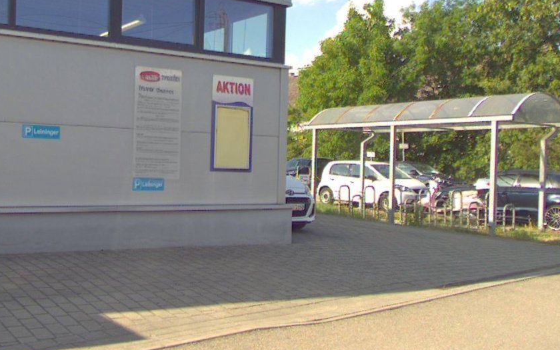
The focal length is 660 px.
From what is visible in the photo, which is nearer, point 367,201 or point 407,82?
point 367,201

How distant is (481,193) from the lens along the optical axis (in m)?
17.6

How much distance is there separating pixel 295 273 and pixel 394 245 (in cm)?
340

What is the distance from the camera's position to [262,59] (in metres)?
10.0

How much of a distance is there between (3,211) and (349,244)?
5.50 m

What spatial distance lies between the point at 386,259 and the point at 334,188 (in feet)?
41.5

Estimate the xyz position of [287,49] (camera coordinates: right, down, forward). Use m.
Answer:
(0.08, -1.87, 10.48)

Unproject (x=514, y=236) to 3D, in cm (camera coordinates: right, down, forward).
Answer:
(451, 117, 1455)

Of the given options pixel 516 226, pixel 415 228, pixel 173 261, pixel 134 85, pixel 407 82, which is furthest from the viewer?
pixel 407 82

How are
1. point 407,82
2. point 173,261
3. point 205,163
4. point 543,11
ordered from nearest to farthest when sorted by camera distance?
1. point 173,261
2. point 205,163
3. point 543,11
4. point 407,82

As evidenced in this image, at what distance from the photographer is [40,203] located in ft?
25.7

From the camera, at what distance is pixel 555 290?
29.0ft

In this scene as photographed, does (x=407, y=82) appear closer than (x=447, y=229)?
No

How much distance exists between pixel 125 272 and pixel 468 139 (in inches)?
1391

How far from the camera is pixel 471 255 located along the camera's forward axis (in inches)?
438

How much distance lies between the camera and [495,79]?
3676 cm

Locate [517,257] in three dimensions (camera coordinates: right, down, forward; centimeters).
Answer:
(360, 124, 1145)

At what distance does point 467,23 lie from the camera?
39.3m

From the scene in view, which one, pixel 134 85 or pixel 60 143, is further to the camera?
pixel 134 85

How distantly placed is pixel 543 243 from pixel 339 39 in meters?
28.8

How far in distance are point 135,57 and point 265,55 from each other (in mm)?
2290

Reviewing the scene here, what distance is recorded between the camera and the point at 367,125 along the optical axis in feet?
68.1

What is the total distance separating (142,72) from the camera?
28.5ft
